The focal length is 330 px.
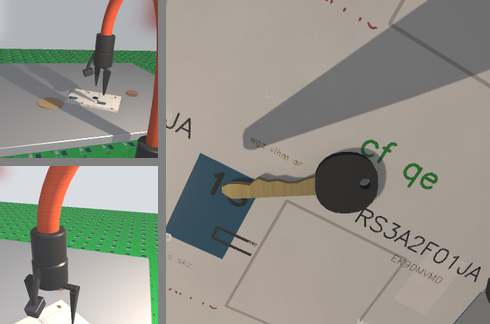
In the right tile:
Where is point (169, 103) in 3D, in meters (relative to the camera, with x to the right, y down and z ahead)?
(-0.052, -0.019, 0.104)

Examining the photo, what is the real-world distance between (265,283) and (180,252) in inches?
1.36

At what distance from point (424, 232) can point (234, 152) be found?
0.075m

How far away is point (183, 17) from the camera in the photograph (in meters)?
0.097

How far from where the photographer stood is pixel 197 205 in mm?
116

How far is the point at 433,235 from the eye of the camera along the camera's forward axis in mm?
126

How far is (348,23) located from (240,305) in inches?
4.44

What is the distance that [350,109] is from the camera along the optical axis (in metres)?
0.109

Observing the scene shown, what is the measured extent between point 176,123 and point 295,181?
44 millimetres

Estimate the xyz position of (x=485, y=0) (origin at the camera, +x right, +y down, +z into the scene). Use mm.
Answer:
(47, -48, 101)

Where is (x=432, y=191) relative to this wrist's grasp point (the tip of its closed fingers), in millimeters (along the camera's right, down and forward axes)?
(52, -16, 47)

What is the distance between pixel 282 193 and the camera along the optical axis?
11.4cm

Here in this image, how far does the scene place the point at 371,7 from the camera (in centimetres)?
9.9

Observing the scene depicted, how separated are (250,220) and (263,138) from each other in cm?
3.2

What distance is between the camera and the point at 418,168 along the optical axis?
0.117 metres

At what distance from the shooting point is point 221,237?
4.77 inches

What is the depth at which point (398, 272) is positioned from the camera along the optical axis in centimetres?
13.0

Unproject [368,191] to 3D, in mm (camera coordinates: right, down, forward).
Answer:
(14, 10, 115)

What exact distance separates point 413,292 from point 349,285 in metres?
0.026
